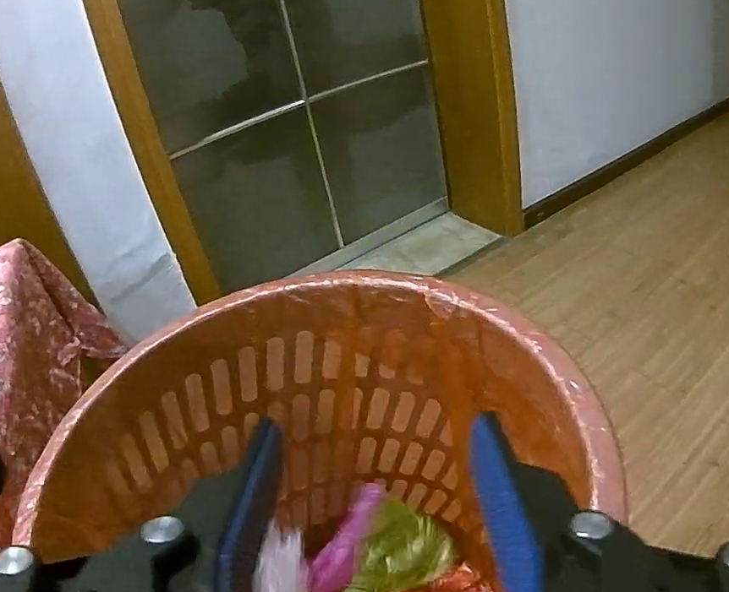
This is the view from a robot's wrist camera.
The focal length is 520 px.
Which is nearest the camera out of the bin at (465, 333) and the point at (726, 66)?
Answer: bin at (465, 333)
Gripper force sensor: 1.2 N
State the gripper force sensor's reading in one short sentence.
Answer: The gripper force sensor reads 1.2 N.
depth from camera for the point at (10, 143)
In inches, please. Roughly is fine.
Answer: 31
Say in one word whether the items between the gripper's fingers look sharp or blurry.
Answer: Blurry
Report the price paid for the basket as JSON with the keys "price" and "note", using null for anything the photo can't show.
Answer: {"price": null, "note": "The photo can't show what was paid for the basket."}
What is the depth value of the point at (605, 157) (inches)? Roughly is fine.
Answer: 71
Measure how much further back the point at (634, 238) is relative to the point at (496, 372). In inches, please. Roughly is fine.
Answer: 51
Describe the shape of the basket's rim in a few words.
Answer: Round, with a curved edge
